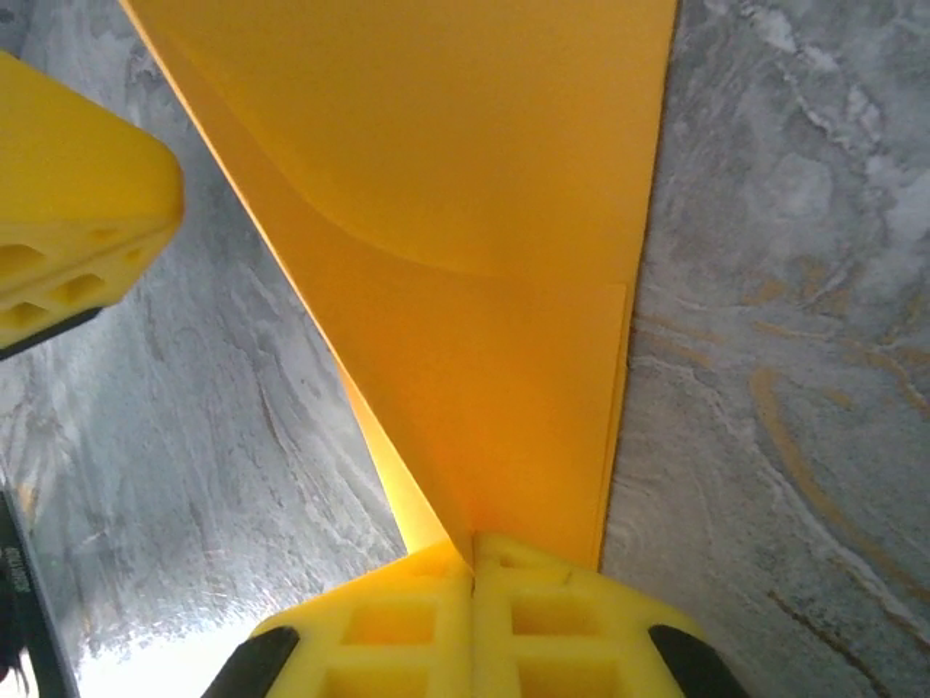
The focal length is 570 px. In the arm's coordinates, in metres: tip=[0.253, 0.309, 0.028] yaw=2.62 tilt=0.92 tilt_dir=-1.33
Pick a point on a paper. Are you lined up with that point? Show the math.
Paper: at (480, 290)
Spot straight below the gripper: (517, 554)
Error right in the picture ≈ -0.002 m
Error up in the picture ≈ 0.048 m
Picture right, in the arm's axes = (cos(yaw), sin(yaw)) = (cos(2.62), sin(2.62)) = (-0.867, 0.498)
Picture up, in the arm's axes = (-sin(yaw), cos(yaw)) = (-0.498, -0.867)
Move = error right * picture right + error up * picture up = -0.002 * (-0.867, 0.498) + 0.048 * (-0.498, -0.867) = (-0.022, -0.043) m
Goal = tip + move = (0.253, 0.309) + (-0.022, -0.043) = (0.231, 0.266) m
Distance to move = sqrt((-0.022)^2 + (-0.043)^2) = 0.048 m
Lined up (within 0.02 m)? 0.048 >= 0.02, so no
